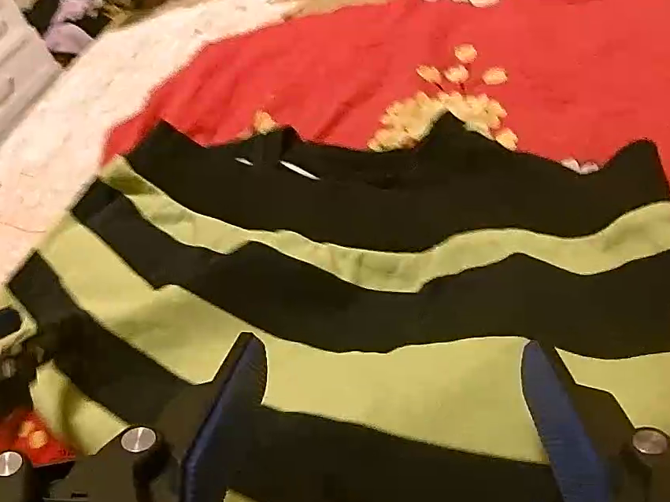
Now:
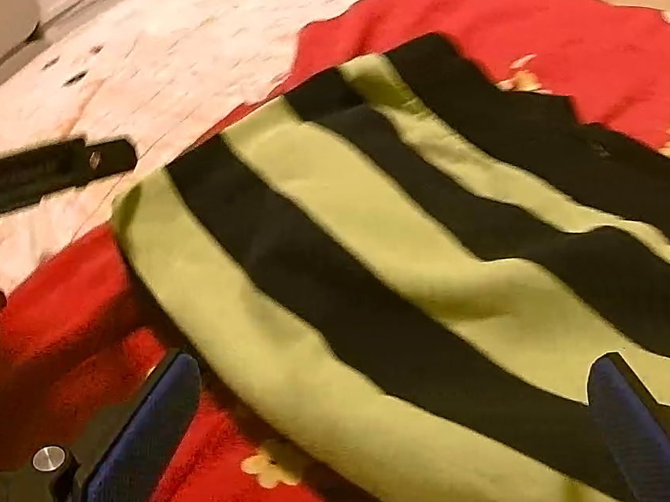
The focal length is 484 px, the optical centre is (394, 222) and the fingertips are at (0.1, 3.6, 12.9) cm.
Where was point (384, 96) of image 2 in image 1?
[130, 187]
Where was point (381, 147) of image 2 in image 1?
[120, 230]
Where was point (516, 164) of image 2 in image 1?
[210, 212]
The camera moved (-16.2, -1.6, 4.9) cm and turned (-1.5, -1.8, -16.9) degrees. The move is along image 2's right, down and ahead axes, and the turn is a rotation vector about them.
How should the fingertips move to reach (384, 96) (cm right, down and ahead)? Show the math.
Same point in image 1: (130, 187)
Lens distortion: too large to triangulate
Depth ≈ 27.4 cm
Right of the camera ≈ -0.6 cm
Down from the camera ≈ -7.4 cm
From the fingertips = (right, down, depth) - fingertips = (-0.6, -7.4, 27.4) - (0.1, 3.6, 12.9) = (-0.7, -11.0, 14.5) cm
Between the fingers? no
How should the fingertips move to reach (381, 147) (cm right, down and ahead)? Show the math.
Same point in image 1: (120, 230)
Lens distortion: too large to triangulate
Depth ≈ 24.8 cm
Right of the camera = (x - centre x) × depth / focal length = (381 - 394) × 24.8 / 484 = -0.7 cm
Down from the camera = (y - centre y) × depth / focal length = (147 - 222) × 24.8 / 484 = -3.8 cm
From the fingertips = (right, down, depth) - fingertips = (-0.7, -3.8, 24.8) - (0.1, 3.6, 12.9) = (-0.8, -7.4, 11.9) cm
Between the fingers? no
